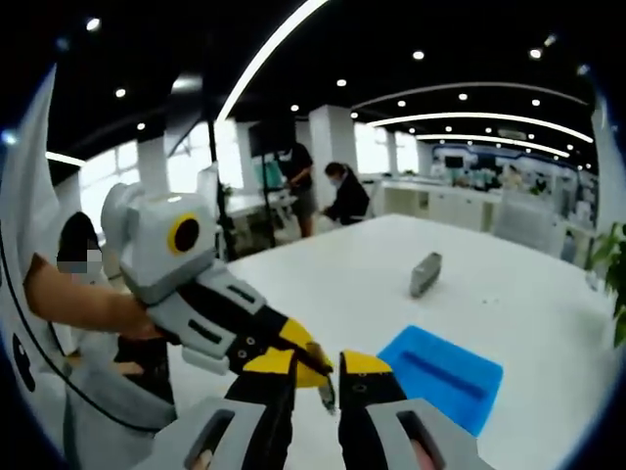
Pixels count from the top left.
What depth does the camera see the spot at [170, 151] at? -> I'd estimate 0.729 metres.
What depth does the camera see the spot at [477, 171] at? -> I'd estimate 3.322 metres.
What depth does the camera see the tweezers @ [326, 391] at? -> I'd estimate 0.134 metres.
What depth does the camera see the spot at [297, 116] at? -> I'd estimate 3.416 metres.
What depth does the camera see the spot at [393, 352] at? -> I'd estimate 0.257 metres.
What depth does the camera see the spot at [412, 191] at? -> I'd estimate 3.053 metres.
